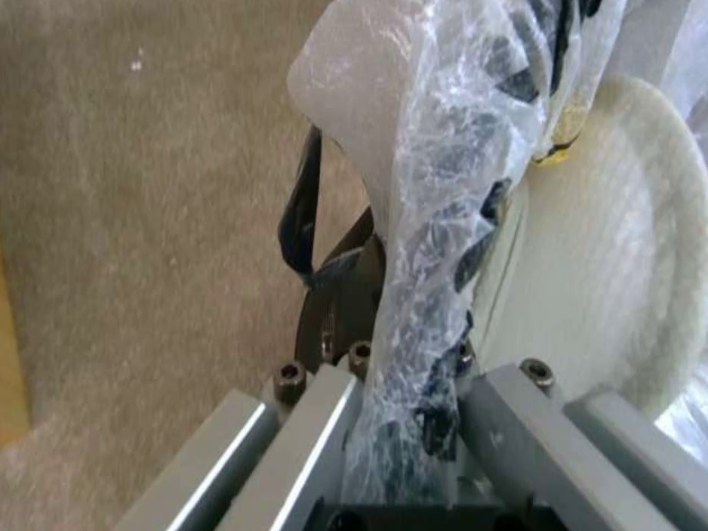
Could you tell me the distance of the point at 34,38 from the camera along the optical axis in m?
0.457

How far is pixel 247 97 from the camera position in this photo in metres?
0.477

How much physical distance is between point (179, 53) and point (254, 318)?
297 millimetres

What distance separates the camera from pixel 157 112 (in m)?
0.445

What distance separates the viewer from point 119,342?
35.4cm

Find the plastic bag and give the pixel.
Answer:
(442, 241)

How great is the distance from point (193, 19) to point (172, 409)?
0.395m

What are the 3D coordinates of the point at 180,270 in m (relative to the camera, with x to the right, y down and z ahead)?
(-0.183, 0.004, 0.385)

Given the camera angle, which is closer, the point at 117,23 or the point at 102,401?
the point at 102,401

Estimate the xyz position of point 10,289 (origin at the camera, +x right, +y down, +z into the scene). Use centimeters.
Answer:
(-34.1, 1.8, 35.8)

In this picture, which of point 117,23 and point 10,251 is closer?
point 10,251

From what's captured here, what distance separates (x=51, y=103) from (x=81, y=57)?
0.204 ft

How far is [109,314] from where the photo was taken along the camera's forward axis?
361 mm

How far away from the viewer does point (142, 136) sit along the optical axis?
1.411ft

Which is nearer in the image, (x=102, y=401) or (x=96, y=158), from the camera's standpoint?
(x=102, y=401)

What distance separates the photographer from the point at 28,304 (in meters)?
0.355

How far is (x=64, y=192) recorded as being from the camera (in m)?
0.396

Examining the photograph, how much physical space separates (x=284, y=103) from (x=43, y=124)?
0.912 ft
